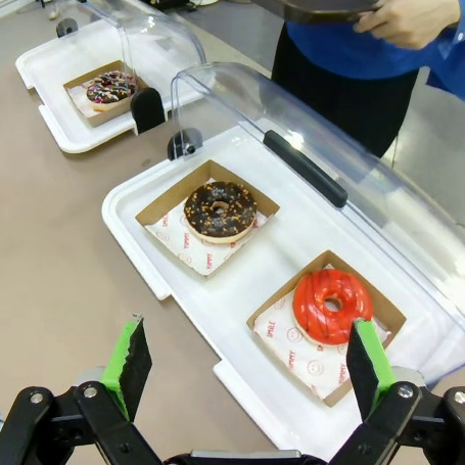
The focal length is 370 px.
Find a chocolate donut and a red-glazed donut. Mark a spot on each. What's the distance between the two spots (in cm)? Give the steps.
Chocolate donut: at (221, 210), depth ≈ 47.8 cm
Red-glazed donut: at (327, 326), depth ≈ 38.6 cm
Offset in the image plane ≈ 17.8 cm
Depth offset = 47.8 - 38.6 = 9.2 cm
Distance = √(offset in the image plane² + depth offset²) = √(17.8² + 9.2²) = 20.0 cm
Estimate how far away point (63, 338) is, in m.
0.401
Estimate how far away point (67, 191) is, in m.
0.524
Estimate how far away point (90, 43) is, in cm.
76.8
